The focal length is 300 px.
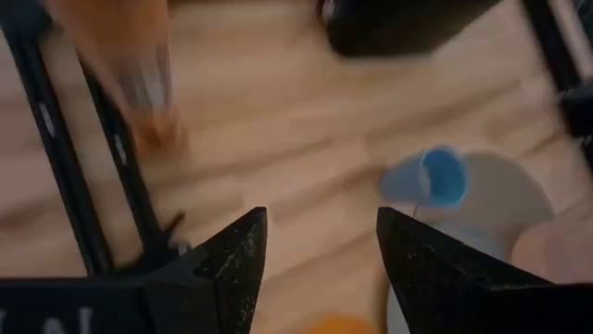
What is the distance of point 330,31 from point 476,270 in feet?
1.509

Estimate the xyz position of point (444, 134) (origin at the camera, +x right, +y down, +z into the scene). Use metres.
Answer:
(0.260, -0.064, 0.533)

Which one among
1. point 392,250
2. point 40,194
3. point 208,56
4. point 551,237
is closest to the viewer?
point 392,250

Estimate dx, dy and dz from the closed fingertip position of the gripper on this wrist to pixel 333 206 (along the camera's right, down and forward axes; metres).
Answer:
(0.039, 0.032, 0.316)

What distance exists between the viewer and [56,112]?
302 millimetres

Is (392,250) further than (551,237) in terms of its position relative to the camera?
No

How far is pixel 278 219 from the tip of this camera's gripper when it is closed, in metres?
0.288

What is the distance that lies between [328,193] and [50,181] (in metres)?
0.319

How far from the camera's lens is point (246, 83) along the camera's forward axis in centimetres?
40.1

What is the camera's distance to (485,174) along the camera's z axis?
1.833 ft

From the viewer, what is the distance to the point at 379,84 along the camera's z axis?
0.493 meters

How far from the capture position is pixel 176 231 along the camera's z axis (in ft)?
1.121

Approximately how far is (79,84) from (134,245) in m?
0.184

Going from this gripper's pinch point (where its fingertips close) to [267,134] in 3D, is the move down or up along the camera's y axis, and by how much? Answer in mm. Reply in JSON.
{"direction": "up", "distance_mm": 66}

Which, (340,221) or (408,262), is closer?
(408,262)

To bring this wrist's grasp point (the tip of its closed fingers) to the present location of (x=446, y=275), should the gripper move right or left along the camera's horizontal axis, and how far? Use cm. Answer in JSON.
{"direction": "right", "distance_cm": 2.2}

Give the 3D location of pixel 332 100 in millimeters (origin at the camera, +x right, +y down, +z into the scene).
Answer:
(50, -104, 451)

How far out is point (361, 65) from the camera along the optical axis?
0.483 meters

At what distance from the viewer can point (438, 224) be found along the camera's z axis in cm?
49.2

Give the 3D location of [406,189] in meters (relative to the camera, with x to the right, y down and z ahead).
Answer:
(0.143, 0.026, 0.398)

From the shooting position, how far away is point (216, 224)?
36.0 centimetres

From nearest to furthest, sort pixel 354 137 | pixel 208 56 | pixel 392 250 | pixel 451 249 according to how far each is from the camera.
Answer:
1. pixel 451 249
2. pixel 392 250
3. pixel 208 56
4. pixel 354 137

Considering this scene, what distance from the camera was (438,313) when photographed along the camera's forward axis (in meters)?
0.069

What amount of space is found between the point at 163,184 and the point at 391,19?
1.163 feet

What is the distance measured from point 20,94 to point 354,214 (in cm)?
41.3

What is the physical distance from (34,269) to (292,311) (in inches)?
10.87
